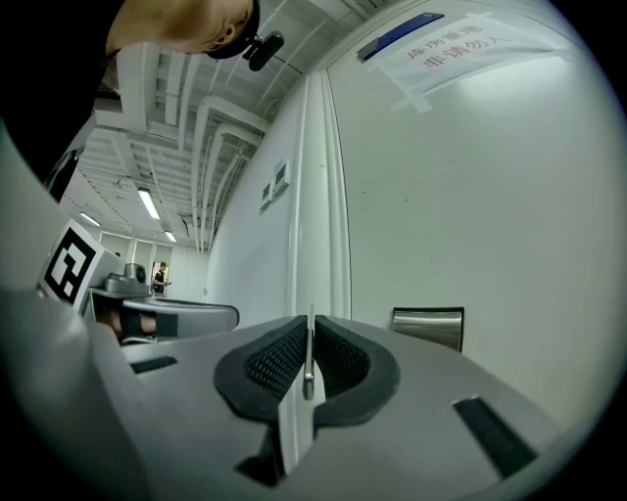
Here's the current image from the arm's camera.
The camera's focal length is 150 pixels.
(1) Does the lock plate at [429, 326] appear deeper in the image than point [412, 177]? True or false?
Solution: false
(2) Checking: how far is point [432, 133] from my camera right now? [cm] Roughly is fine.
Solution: 13
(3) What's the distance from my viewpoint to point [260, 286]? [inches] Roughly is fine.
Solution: 17
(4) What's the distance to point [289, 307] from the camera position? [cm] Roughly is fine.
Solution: 23
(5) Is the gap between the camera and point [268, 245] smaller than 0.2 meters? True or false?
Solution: false
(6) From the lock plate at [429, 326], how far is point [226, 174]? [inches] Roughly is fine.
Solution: 66
